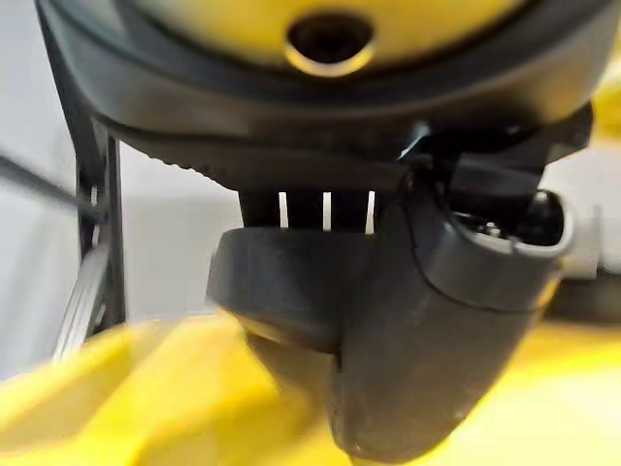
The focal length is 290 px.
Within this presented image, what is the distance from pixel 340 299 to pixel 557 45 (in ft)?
0.225

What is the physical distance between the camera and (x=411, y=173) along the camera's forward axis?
0.065 metres

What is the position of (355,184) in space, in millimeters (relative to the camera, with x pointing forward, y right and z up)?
(74, 8, 15)

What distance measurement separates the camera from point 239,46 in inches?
1.88

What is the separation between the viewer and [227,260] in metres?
0.091

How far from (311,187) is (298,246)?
0.71 inches

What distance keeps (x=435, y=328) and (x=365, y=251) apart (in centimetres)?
2.7

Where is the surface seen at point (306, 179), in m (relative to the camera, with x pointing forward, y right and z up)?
(0.074, -0.005, 0.017)

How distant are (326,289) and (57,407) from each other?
0.093 m

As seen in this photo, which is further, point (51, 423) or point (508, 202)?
point (51, 423)

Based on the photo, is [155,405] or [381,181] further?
[155,405]

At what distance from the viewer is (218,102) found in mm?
55

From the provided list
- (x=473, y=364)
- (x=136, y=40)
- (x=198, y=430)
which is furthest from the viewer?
(x=198, y=430)

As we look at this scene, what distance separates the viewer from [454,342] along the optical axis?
0.210 ft

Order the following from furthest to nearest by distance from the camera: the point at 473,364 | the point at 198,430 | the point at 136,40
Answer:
the point at 198,430, the point at 473,364, the point at 136,40

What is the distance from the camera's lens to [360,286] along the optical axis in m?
0.079

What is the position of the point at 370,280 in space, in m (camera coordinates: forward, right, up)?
(0.074, 0.011, -0.009)

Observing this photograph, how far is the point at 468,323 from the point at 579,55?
0.050 meters

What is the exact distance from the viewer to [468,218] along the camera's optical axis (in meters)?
0.061

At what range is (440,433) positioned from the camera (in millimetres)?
81

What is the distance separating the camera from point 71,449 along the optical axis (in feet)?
0.258
